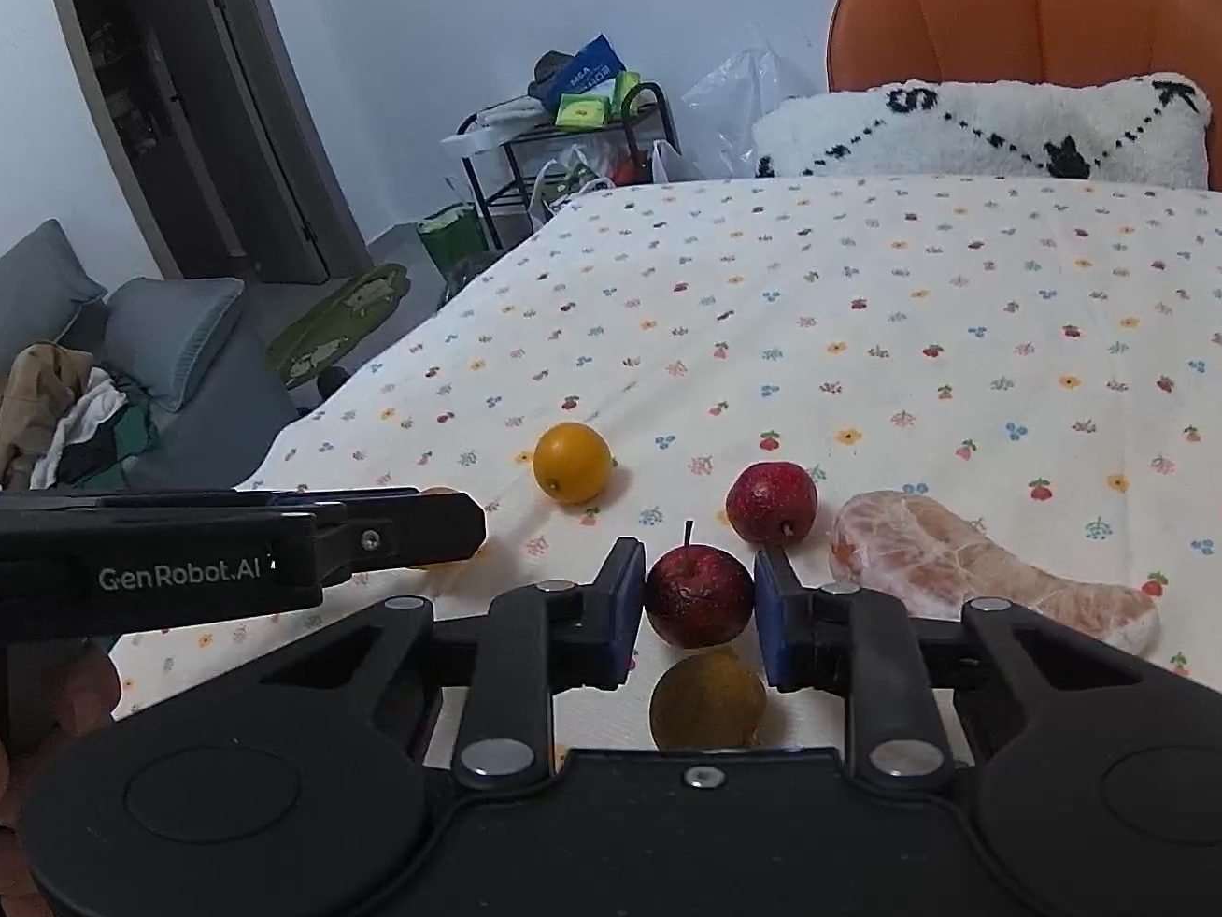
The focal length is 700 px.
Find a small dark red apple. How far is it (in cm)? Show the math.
Pixel: (696, 593)
Edges: (656, 562), (739, 632)
Span in the image = √((739 - 656)² + (632 - 562)²) = 109 px
Real span ≈ 2.0 cm
Distance = focal length · real span / span in the image = 700 · 2.0 / 109 = 12.8 cm
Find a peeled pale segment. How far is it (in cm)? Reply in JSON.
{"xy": [909, 547], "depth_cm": 16.0}
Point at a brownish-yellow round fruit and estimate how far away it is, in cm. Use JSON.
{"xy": [707, 698], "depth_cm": 13.8}
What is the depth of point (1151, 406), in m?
0.198
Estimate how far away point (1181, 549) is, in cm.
15.4
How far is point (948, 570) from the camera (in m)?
0.152
